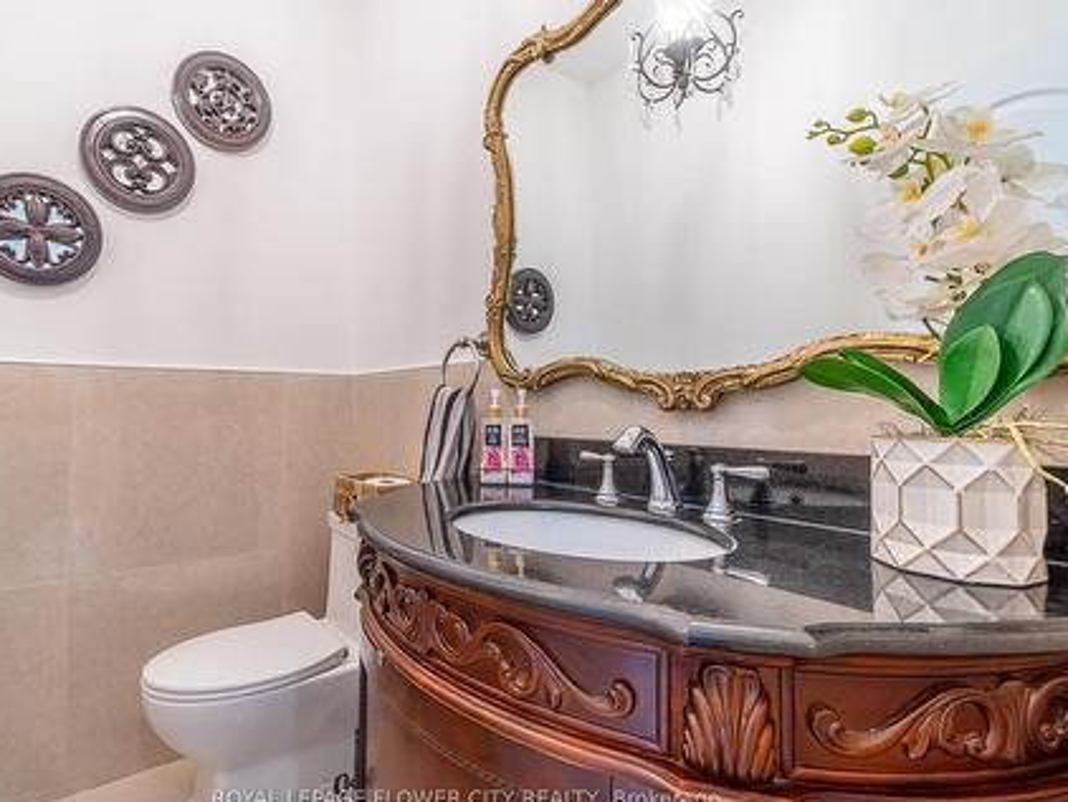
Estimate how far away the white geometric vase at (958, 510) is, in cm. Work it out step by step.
Endpoints: (870, 510), (1047, 510)
Actual span ≈ 16.5 cm
Span in the image = 1047 - 870 = 177 px
Focal length ≈ 570 px
Depth = focal length × actual span / span in the image = 570 × 16.5 / 177 = 53.1 cm
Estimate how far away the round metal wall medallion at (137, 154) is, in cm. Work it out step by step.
Endpoints: (80, 159), (194, 159)
Actual span ≈ 30.6 cm
Span in the image = 194 - 80 = 114 px
Depth = focal length × actual span / span in the image = 570 × 30.6 / 114 = 153.0 cm
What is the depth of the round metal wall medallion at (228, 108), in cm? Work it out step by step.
Endpoints: (220, 51), (220, 152)
Actual span ≈ 29.3 cm
Span in the image = 152 - 51 = 101 px
Depth = focal length × actual span / span in the image = 570 × 29.3 / 101 = 165.4 cm
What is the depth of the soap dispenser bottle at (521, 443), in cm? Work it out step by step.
Endpoints: (520, 388), (520, 486)
Actual span ≈ 21.2 cm
Span in the image = 486 - 388 = 98 px
Depth = focal length × actual span / span in the image = 570 × 21.2 / 98 = 123.3 cm
